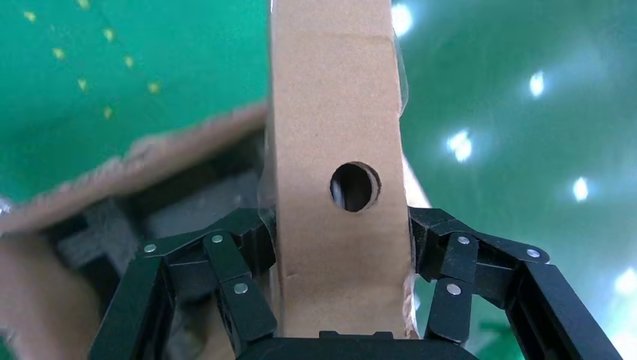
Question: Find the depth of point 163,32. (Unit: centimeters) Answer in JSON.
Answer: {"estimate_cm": 52}

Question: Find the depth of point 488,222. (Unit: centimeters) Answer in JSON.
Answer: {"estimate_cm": 71}

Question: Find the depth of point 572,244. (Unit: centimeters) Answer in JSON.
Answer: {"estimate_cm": 75}

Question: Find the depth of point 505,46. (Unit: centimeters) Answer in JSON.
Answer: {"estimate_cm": 72}

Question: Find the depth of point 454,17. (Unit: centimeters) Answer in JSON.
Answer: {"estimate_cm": 69}

